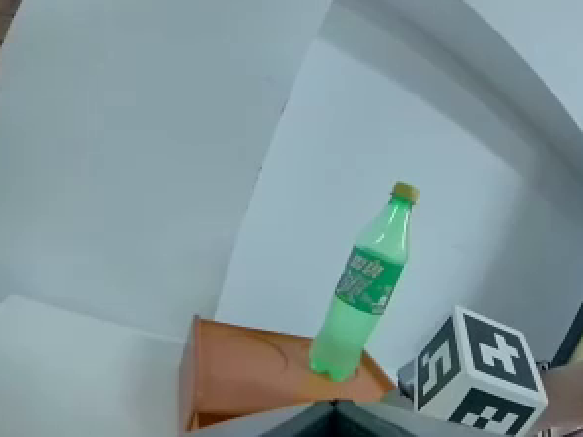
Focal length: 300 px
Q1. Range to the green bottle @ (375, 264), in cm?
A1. approx. 30.5 centimeters

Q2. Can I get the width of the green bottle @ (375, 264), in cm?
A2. approx. 5.7 centimeters

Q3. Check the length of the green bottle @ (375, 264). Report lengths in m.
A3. approx. 0.235 meters

